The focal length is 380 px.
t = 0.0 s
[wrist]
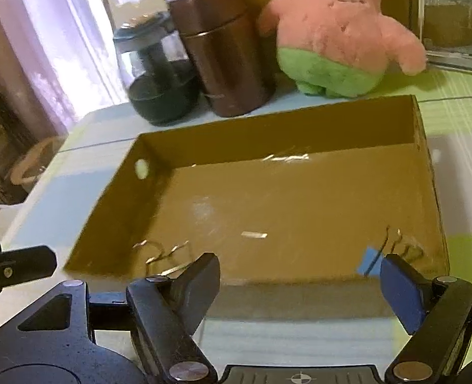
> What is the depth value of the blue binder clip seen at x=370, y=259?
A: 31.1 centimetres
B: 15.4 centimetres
A
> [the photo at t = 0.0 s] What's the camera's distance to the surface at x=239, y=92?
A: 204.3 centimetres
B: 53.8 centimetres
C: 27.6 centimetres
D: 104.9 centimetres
B
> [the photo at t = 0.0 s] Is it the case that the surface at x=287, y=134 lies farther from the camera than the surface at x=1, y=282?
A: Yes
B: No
A
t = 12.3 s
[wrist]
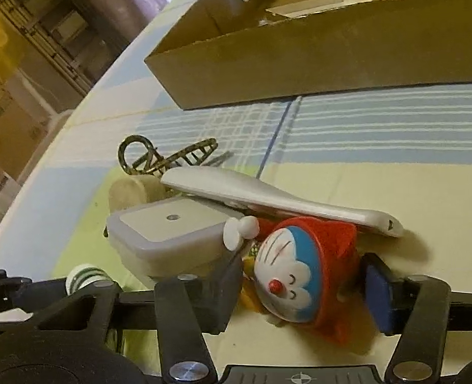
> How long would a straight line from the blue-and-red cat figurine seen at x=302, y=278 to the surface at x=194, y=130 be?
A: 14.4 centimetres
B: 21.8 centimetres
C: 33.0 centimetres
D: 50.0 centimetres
B
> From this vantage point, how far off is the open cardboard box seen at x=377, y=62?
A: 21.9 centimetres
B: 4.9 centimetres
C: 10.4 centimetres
A
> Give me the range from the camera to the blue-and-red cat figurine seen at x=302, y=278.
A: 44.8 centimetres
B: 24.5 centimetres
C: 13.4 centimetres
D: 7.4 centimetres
C
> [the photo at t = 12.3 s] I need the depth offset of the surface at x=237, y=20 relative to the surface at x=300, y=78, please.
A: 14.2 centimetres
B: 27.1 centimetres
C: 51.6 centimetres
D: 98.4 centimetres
A
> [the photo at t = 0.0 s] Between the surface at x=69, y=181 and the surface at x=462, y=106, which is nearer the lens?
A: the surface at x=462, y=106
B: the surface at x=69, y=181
A
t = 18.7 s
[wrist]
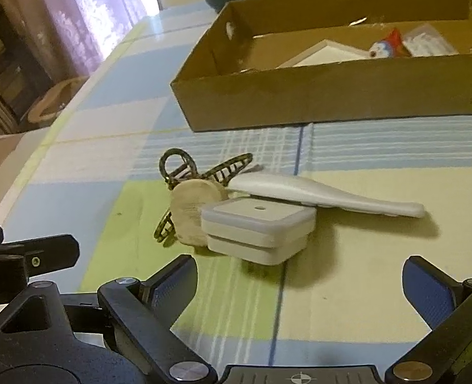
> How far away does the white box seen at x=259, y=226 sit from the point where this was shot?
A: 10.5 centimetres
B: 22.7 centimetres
B
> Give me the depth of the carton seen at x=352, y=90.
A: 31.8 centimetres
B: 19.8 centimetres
A
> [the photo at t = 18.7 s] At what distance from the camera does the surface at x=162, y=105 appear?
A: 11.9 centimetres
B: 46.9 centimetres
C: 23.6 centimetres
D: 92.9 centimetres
B
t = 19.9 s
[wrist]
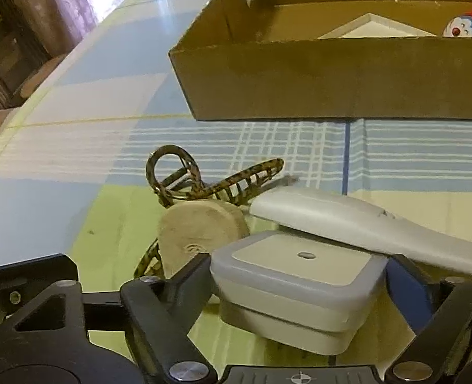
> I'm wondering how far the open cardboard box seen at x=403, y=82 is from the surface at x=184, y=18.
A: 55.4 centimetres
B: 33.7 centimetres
B
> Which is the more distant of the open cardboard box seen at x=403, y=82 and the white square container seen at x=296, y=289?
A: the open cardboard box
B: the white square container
A
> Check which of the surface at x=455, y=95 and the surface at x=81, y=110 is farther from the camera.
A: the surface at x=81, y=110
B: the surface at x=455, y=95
A
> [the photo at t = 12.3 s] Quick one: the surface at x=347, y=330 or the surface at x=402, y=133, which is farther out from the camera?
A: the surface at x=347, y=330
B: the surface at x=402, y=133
B
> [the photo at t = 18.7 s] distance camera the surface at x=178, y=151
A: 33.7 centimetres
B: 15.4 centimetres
A
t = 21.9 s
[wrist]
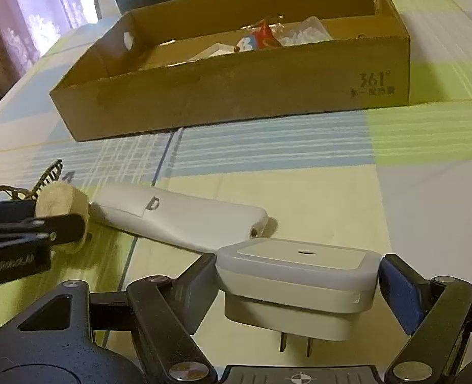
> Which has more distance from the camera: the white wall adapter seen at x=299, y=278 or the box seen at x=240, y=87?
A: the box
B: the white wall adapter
A
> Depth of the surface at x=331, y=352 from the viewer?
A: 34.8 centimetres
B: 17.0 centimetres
B
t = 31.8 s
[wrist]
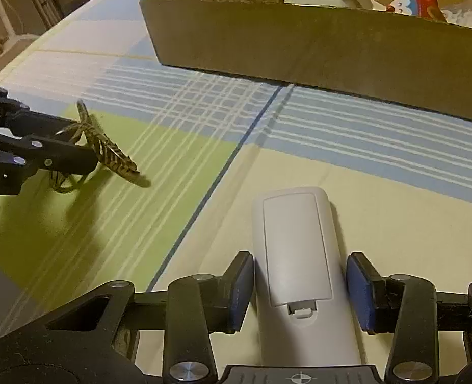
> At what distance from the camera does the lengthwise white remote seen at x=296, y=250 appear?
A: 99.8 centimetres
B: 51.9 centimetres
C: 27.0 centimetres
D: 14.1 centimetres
D
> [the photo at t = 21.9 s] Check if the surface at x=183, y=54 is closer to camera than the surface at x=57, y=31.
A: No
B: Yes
B
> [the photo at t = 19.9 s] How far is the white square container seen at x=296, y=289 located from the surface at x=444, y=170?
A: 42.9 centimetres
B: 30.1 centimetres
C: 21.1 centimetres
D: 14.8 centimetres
D
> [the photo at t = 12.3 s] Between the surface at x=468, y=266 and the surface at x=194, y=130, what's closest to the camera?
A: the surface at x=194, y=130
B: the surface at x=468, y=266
B
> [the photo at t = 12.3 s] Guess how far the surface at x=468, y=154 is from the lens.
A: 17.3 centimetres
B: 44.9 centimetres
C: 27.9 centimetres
A
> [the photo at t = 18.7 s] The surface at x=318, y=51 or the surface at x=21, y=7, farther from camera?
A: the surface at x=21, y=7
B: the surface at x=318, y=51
A
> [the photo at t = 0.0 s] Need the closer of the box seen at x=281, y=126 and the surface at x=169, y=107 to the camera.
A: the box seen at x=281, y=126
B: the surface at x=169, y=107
A
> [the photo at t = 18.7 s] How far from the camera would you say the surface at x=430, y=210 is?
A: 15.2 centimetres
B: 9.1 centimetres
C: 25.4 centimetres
C
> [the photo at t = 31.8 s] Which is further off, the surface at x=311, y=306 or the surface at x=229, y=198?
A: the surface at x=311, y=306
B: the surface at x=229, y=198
B
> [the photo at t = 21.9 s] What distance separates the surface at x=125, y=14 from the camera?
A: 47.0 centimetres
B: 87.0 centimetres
A
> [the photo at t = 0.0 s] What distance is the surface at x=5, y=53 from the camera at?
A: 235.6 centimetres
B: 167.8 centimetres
B
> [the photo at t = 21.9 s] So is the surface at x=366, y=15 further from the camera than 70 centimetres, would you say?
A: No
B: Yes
A
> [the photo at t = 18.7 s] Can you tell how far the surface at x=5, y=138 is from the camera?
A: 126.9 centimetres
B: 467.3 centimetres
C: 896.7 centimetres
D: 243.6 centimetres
A
